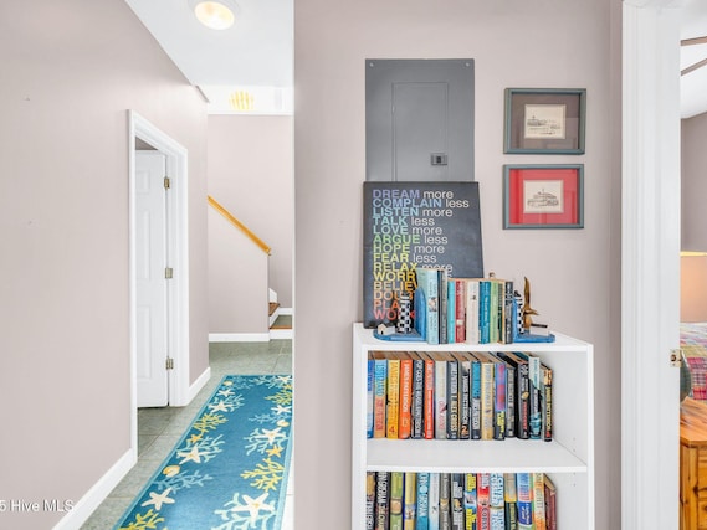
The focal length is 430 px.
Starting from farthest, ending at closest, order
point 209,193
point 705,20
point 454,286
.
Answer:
point 209,193
point 705,20
point 454,286

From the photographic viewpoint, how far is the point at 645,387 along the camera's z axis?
140 cm

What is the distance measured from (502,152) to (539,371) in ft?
2.52

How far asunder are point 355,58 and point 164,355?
2.60m

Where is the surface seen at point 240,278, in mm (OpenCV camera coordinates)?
(-1386, 168, 5280)

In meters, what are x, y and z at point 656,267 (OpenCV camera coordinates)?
(0.99, 0.01, 1.39)

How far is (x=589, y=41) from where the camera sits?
5.03 feet

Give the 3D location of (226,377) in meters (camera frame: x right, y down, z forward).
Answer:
(-1.15, 1.03, 3.91)

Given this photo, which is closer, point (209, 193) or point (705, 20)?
point (705, 20)

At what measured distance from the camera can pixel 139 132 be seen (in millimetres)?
2533

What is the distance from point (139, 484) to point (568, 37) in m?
2.78

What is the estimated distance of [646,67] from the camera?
4.60ft

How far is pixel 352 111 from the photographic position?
5.01 feet

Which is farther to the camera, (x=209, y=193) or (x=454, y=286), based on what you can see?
(x=209, y=193)

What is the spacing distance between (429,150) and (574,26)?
690 millimetres

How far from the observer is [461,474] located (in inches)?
53.3

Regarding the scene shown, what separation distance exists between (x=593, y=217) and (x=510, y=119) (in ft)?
1.53

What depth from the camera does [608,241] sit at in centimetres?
155

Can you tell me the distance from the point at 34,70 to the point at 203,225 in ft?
7.17

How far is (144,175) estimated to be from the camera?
3.17 m

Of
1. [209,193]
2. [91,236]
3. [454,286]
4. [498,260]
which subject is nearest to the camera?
[454,286]

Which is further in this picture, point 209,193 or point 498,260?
point 209,193

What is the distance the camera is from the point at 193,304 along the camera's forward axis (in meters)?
3.45
